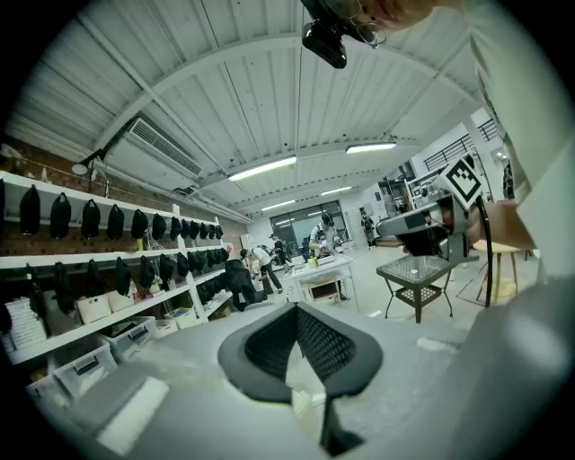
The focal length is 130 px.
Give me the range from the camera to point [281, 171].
294.3 centimeters.
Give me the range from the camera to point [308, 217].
474.4 centimeters.
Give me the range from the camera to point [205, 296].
139.6 centimeters.
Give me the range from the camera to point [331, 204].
477.9 centimeters.
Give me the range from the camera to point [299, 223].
475.0 centimeters.
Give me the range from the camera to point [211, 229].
197.5 centimeters.
